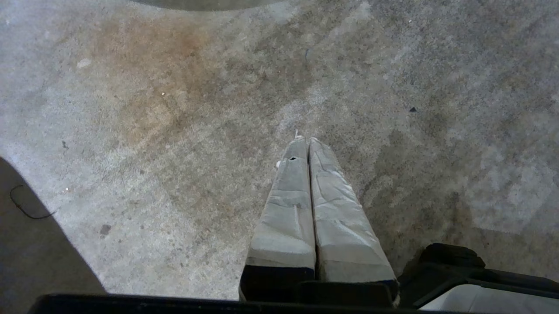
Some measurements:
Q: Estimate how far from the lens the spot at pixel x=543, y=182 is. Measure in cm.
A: ~58.9 cm
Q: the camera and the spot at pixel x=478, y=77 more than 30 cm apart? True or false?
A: true
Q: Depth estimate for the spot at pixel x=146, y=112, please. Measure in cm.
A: ~57.1 cm
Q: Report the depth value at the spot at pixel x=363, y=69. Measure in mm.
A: ~585 mm
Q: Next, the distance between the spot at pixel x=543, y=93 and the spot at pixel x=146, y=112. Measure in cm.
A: ~82.9 cm
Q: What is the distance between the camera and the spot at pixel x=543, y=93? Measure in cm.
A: ~59.3 cm
